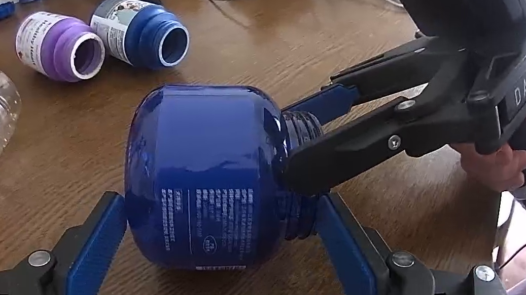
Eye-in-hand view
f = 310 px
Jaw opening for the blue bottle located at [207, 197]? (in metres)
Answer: 0.058m
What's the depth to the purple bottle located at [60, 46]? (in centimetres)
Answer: 23.9cm
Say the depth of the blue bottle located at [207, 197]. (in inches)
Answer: 4.1in
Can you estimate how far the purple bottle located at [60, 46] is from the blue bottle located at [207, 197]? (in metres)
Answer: 0.207m
